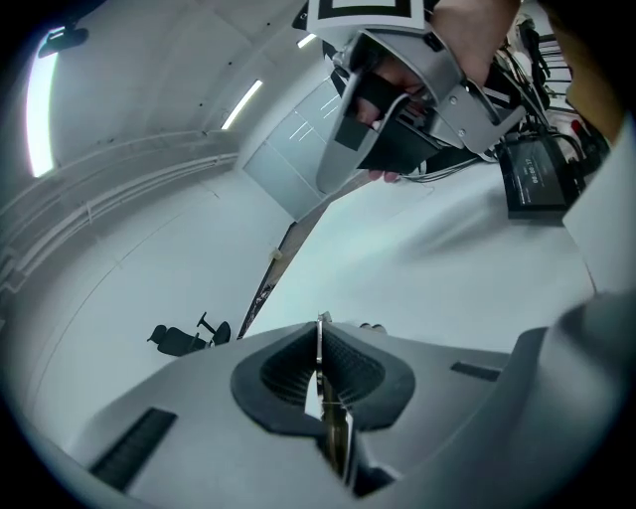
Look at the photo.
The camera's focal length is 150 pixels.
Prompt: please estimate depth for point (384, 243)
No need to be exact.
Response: 0.3 m

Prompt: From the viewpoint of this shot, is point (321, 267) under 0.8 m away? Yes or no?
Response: Yes

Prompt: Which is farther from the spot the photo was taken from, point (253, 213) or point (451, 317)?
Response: Point (253, 213)

